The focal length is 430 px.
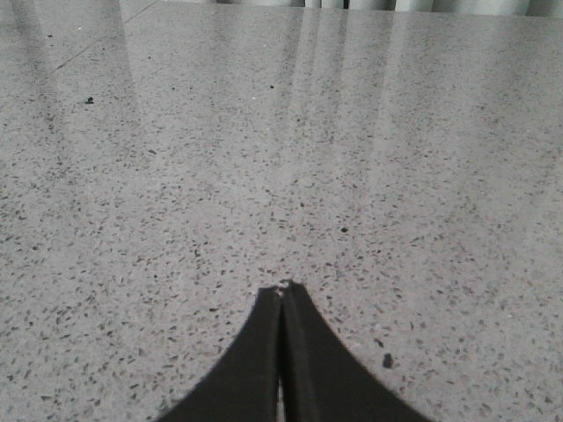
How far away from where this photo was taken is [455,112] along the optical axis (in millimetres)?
309

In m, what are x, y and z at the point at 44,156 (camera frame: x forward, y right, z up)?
(0.252, -0.140, 0.026)

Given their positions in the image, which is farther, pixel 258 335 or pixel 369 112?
pixel 369 112

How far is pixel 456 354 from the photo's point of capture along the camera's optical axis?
0.15 m

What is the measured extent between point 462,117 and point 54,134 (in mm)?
271

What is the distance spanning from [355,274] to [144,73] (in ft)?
0.87

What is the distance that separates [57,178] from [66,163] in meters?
0.02

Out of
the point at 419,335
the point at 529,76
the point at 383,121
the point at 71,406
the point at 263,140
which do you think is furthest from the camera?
the point at 529,76

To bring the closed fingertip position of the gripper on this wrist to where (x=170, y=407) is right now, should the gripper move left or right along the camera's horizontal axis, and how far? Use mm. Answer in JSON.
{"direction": "left", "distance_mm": 37}

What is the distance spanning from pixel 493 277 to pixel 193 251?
0.424 ft

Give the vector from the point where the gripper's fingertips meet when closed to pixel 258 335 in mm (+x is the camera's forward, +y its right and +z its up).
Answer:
(-30, -6, 5)

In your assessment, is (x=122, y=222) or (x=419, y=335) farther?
(x=122, y=222)

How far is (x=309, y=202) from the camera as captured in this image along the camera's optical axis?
222 mm

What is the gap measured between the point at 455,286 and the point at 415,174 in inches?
3.28

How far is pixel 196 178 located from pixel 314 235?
0.255 feet

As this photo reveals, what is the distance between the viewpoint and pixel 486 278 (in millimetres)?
182

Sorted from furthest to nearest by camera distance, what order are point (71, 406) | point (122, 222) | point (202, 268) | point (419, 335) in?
point (122, 222) → point (202, 268) → point (419, 335) → point (71, 406)

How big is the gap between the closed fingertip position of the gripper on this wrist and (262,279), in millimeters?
63

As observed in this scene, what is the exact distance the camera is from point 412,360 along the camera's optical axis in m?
0.15

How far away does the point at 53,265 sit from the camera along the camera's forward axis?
0.18m

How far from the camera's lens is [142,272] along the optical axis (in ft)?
0.59

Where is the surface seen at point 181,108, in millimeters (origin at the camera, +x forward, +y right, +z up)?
(307, -73, 66)

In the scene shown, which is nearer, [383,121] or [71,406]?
[71,406]

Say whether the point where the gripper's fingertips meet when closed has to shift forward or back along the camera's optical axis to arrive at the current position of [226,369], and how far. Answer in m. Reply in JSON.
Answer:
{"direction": "back", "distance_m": 0.042}

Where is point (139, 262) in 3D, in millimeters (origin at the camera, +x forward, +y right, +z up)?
(186, -63, -26)

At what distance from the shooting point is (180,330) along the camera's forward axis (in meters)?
0.16

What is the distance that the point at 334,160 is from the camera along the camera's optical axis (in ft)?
0.84
